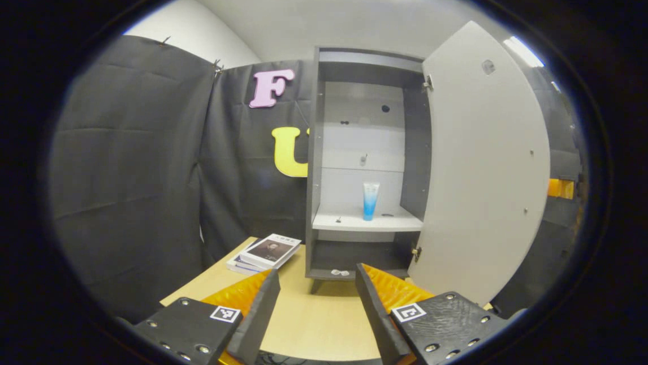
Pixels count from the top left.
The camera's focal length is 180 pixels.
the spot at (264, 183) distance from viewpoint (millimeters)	1133
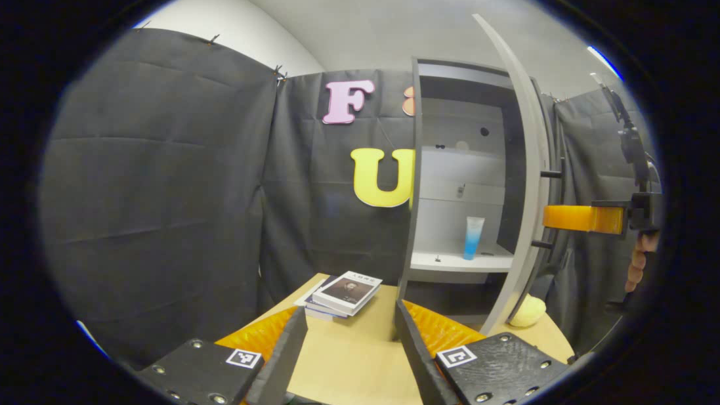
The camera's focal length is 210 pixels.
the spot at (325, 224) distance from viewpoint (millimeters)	1200
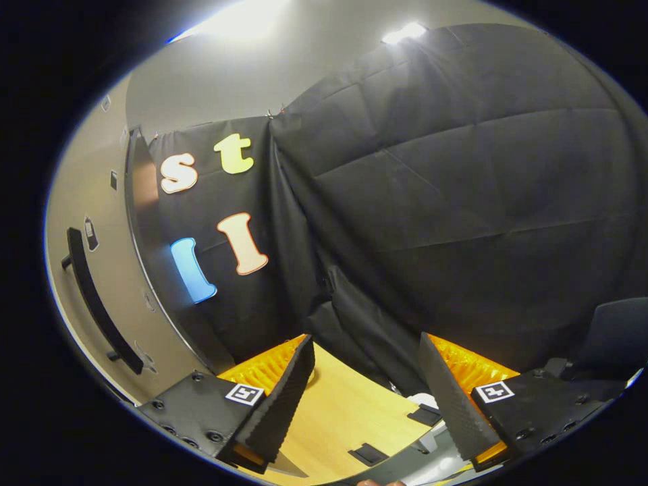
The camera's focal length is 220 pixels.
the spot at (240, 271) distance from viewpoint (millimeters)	953
